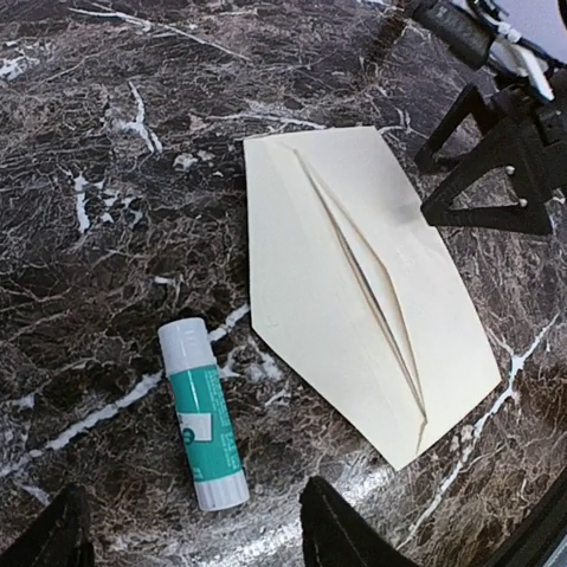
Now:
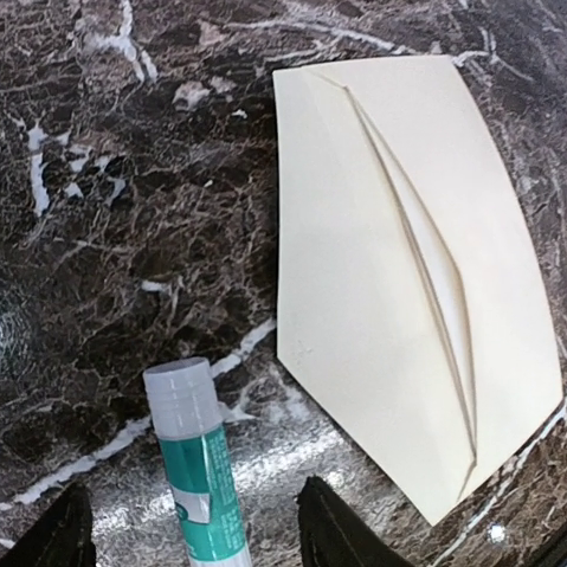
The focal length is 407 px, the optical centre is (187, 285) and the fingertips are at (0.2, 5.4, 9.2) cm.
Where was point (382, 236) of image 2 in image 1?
[325, 248]
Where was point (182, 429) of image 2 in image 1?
[188, 361]
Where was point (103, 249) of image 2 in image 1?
[127, 255]
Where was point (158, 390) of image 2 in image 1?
[168, 335]
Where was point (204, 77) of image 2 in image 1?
[193, 150]
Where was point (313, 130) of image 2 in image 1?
[269, 181]
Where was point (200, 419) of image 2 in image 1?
[202, 355]
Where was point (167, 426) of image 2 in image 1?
[177, 361]
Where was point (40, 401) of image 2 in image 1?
[76, 360]
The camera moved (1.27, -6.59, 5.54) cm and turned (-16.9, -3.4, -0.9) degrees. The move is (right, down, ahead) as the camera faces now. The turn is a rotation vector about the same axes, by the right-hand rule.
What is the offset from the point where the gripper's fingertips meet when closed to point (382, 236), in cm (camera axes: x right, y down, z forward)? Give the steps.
Match in image 1: (325, 248)
Lens distortion: large, but it mostly cancels out here
Without the rotation = (325, 248) rotated by (16.9, 3.4, 0.9) degrees = (366, 120)
Parallax in y = 120 - 236 = -116 px
Pixels from centre = 120 - 285 = -165 px
Depth = (focal length * move down - pixels from centre * move ahead) / parallax = (407 * (-6.59) - (-165) * 5.54) / (-116) = (-2682.13 - (-914.1)) / (-116) = -1768.03 / (-116) = 15.2 cm
Right of the camera: about 7.9 cm
Down from the camera: about -2.0 cm
Offset = (right, down, depth) - fingertips = (7.9, -2.0, 15.2) - (0.2, 5.4, 9.2) = (7.7, -7.4, 6.0) cm
Between the fingers? no
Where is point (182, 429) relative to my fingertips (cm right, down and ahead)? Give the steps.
Match in image 1: (188, 361)
Lens distortion: small
Without the rotation = (188, 361) rotated by (16.9, 3.4, 0.9) degrees = (212, 240)
Parallax in y = 240 - 429 = -189 px
Pixels from centre = 240 - 285 = -45 px
Depth = (focal length * move down - pixels from centre * move ahead) / parallax = (407 * (-6.59) - (-45) * 5.54) / (-189) = (-2682.13 - (-249.3)) / (-189) = -2432.83 / (-189) = 12.9 cm
Right of the camera = (x - centre x) * depth / focal length = (182 - 187) * 12.9 / 407 = -0.2 cm
Down from the camera = (y - centre y) * depth / focal length = (429 - 285) * 12.9 / 407 = 4.6 cm
Offset = (right, down, depth) - fingertips = (-0.2, 4.6, 12.9) - (0.2, 5.4, 9.2) = (-0.4, -0.8, 3.7) cm
Between the fingers? no
